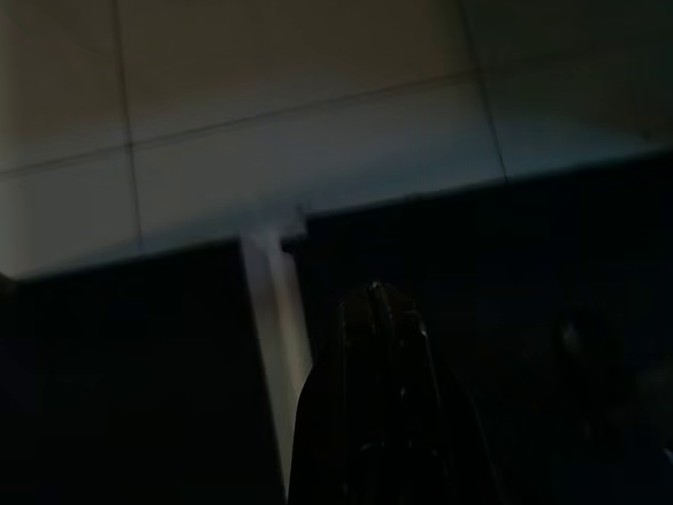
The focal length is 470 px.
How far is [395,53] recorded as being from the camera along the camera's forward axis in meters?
0.815

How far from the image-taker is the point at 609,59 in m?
0.822

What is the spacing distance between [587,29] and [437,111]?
0.315 metres

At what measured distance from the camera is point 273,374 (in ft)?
2.303

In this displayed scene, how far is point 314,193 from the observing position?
77.1 centimetres

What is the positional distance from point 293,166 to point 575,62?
1.733 feet

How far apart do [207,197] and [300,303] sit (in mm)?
241

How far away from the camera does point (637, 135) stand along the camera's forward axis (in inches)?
31.61

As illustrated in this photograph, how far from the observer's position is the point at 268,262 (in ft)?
2.430

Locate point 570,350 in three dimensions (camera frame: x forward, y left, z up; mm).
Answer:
(673, -334, -140)

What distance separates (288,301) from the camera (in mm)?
722

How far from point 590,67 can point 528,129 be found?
169mm

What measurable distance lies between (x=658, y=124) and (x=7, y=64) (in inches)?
45.91

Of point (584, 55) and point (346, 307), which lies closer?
point (346, 307)

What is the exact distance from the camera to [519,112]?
0.799 meters

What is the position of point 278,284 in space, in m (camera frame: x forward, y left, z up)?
(0.730, 0.089, -0.050)

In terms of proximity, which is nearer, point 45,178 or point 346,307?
point 346,307

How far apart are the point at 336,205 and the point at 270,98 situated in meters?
0.228

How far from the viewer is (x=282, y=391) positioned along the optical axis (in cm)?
69.6

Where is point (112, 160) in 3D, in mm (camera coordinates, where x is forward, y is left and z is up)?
(804, 388, 159)
